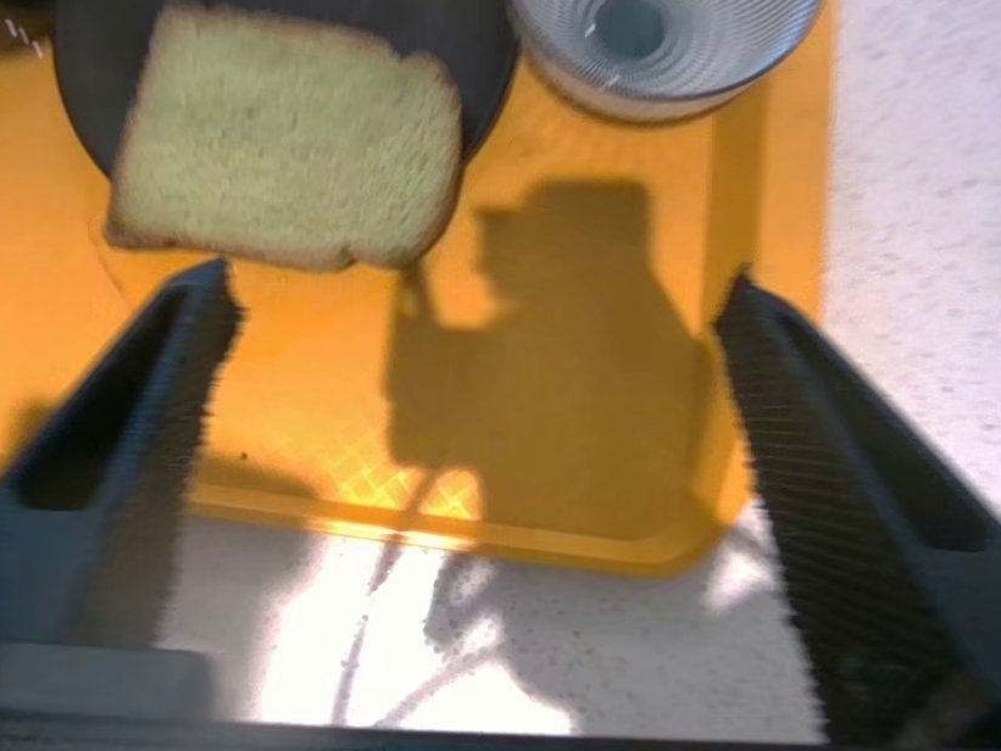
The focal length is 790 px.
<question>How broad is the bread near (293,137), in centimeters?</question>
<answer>13.2 centimeters</answer>
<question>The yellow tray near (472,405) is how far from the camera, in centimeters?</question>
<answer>31.8 centimeters</answer>
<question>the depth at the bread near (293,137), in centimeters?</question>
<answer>30.6 centimeters</answer>
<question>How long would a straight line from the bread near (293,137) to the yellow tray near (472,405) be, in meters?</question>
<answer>0.128 meters</answer>
